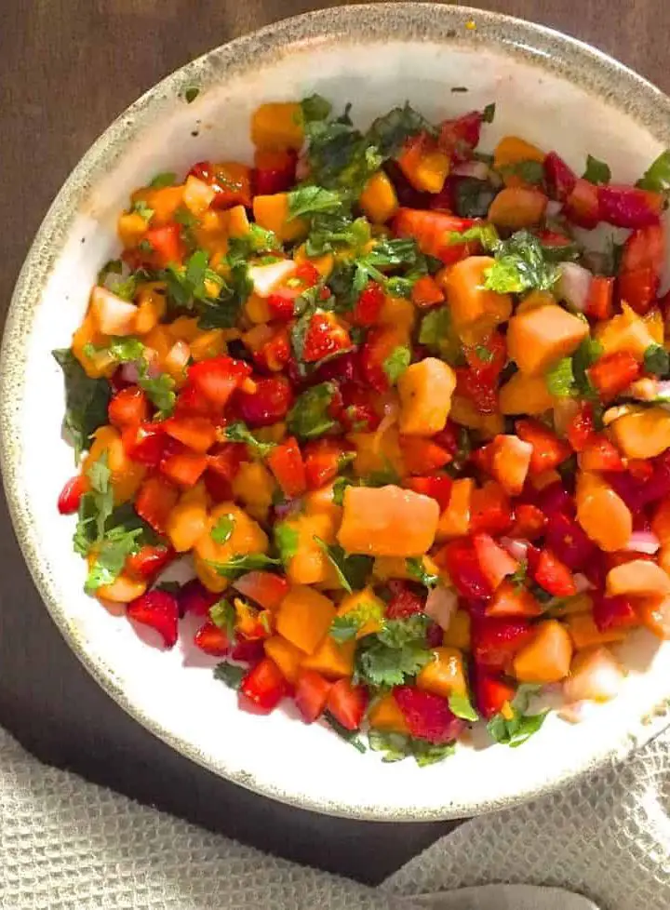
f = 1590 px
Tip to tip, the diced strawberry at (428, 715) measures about 0.9 in.
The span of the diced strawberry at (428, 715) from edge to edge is 0.5 in.
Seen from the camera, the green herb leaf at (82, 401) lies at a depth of 17.9 in.
